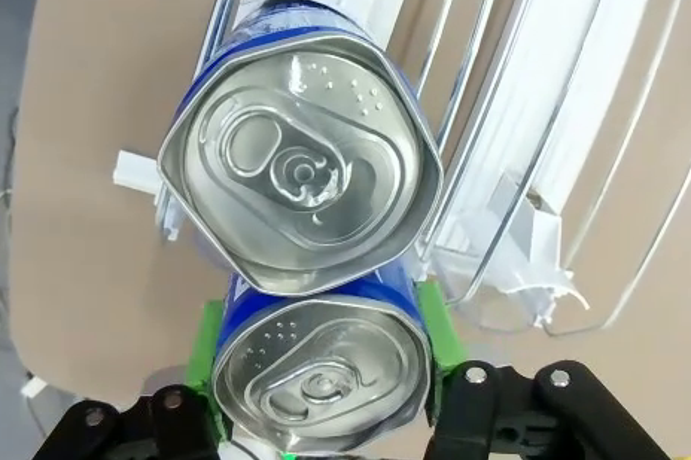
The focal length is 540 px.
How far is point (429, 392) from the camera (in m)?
0.118
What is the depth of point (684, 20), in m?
0.229
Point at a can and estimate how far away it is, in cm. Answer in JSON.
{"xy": [297, 157], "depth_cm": 9.9}
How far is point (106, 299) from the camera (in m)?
0.275
